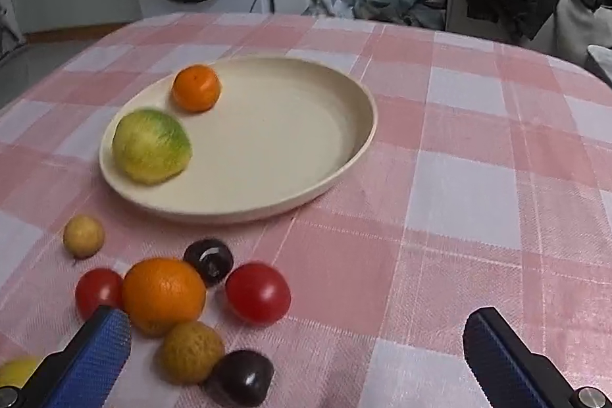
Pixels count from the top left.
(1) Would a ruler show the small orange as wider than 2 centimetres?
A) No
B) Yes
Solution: B
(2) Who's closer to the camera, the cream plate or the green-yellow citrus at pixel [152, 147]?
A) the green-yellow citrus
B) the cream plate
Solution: A
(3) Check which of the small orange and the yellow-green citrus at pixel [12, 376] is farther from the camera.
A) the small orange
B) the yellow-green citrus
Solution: A
